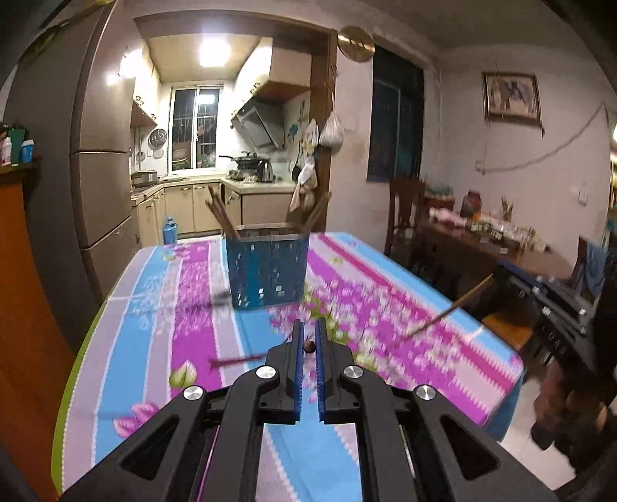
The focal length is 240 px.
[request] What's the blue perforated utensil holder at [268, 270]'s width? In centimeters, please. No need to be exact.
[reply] I'd put it at 14 cm.
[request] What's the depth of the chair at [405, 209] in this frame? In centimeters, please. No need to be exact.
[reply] It's 204 cm away.
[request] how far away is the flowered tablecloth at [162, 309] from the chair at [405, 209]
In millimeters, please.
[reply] The distance is about 2116 mm.
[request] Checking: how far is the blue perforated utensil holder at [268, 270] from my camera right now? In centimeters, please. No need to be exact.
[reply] Roughly 42 cm.
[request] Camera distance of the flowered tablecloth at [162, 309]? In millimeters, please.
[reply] Estimated at 403 mm.
